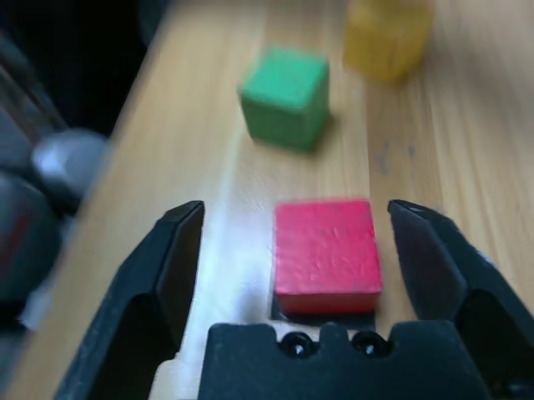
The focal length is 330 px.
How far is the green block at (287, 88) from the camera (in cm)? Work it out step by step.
Actual size ≈ 5.7 cm
Edge pixels: (274, 143), (296, 52)
Size in the image = √((296 - 274)² + (143 - 52)²) = 94 px
Distance from the camera = focal length × actual size / size in the image = 330 × 5.7 / 94 = 20.0 cm
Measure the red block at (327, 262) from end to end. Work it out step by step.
Actual size ≈ 5.0 cm
Edge pixels: (326, 202), (328, 312)
Size in the image = √((328 - 326)² + (312 - 202)²) = 110 px
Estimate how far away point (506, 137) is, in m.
0.194
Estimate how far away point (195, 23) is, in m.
0.298
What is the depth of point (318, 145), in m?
0.210
